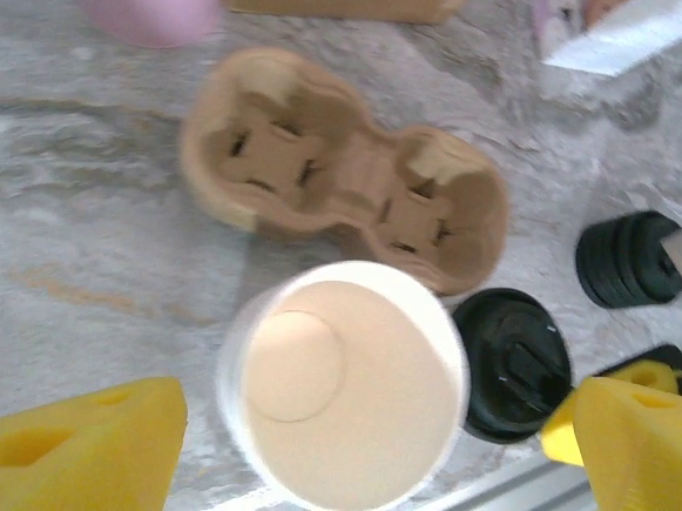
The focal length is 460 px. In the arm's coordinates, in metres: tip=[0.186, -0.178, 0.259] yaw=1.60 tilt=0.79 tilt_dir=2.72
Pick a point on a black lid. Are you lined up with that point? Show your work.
Black lid: pixel (520, 367)
Spot straight below the gripper: (247, 368)
Gap right in the picture ~ 0.141 m
Gap up in the picture ~ 0.001 m
Picture right, in the arm's axes = (cos(yaw), sin(yaw)) = (cos(1.60), sin(1.60)) = (-0.029, 1.000)
Picture up, in the arm's axes = (-sin(yaw), cos(yaw)) = (-1.000, -0.029)
Move = gap right * picture right + gap up * picture up = 0.141 * (-0.029, 1.000) + 0.001 * (-1.000, -0.029) = (-0.005, 0.141) m
New position = tip + move = (0.186, -0.178) + (-0.005, 0.141) = (0.181, -0.037) m
Length of the move = sqrt((-0.005)**2 + 0.141**2) = 0.141 m
Lined up (within 0.02 m)? 0.141 >= 0.02, so no
